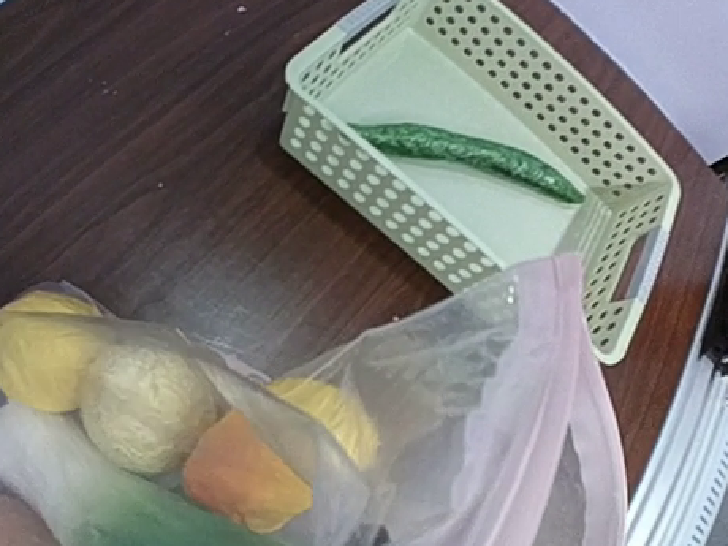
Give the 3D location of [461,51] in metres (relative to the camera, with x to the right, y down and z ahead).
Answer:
(0.089, -0.202, 0.452)

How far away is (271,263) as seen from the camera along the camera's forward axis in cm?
36.1

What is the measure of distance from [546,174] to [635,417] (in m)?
0.231

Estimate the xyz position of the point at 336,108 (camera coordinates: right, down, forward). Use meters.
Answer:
(-0.022, -0.131, 0.410)

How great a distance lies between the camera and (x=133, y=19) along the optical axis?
0.378 meters

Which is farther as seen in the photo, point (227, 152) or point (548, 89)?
point (548, 89)

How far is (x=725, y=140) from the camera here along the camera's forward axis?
606mm

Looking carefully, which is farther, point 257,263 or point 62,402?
point 257,263

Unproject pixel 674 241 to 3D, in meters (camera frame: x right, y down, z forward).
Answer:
(0.339, -0.034, 0.512)

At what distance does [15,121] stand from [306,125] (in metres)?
0.221

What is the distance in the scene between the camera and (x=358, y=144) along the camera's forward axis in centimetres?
32.7

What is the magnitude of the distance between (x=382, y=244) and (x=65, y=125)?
0.830 feet

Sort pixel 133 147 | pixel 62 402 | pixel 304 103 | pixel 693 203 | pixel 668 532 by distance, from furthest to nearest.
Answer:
pixel 693 203 > pixel 668 532 > pixel 133 147 > pixel 304 103 > pixel 62 402

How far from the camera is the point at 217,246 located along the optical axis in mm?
352

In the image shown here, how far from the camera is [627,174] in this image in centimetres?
43.9

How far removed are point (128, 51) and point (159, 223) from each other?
153 mm

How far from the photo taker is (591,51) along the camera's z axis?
0.558 meters

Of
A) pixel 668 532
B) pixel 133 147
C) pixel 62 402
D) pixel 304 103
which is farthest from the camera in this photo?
pixel 668 532

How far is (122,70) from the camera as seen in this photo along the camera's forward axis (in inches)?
14.32

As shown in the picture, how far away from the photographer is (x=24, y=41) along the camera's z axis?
0.342 meters

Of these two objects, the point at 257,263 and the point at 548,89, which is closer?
the point at 257,263

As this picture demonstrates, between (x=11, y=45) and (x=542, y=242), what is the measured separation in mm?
476

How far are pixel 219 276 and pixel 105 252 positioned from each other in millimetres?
80
